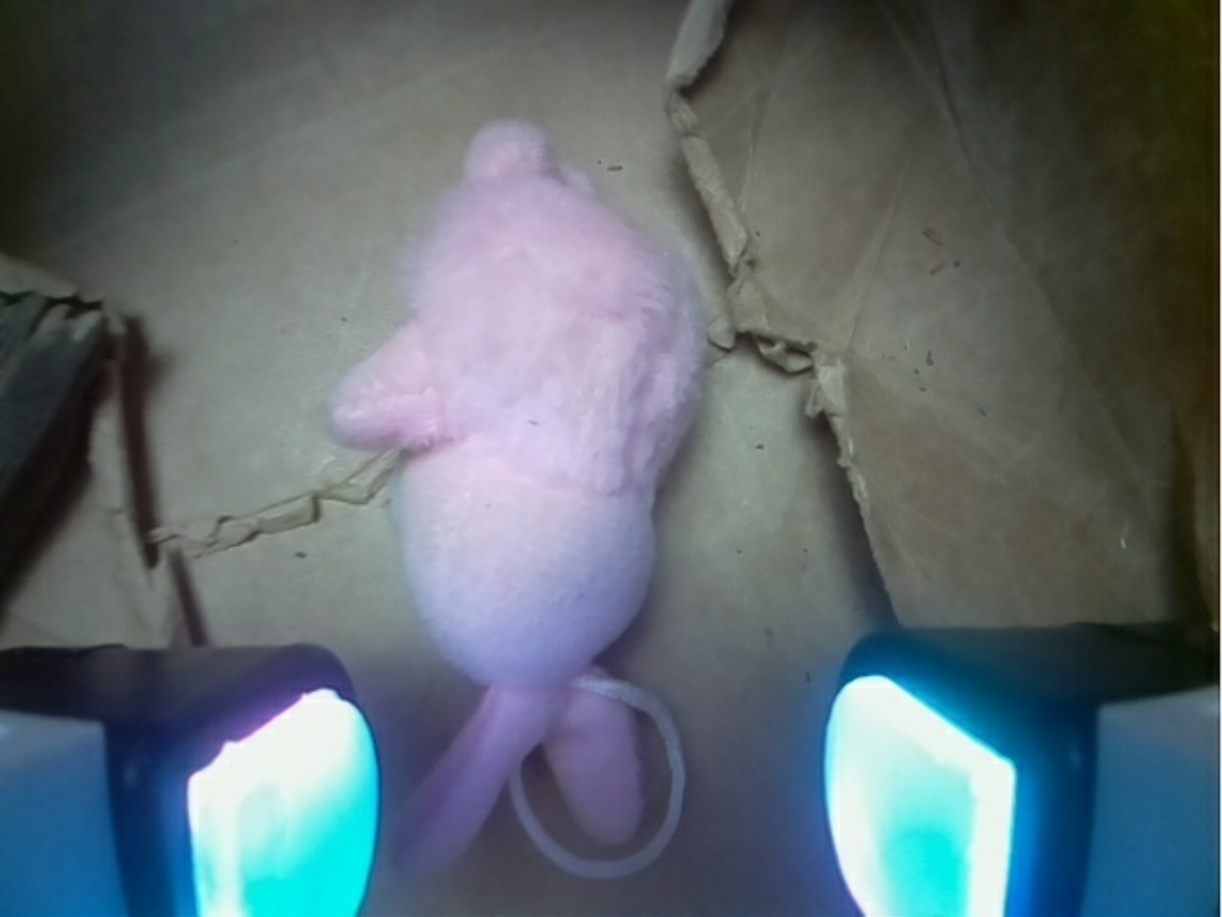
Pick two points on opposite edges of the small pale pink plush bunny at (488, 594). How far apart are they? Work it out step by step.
Actual span ≈ 9.5 cm
Edge pixels: (453, 859), (549, 147)
Span in the image = sqrt((549 - 453)^2 + (859 - 147)^2) = 718 px
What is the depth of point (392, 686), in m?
0.098
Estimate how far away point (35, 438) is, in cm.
8.6
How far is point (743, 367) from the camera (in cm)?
10.4
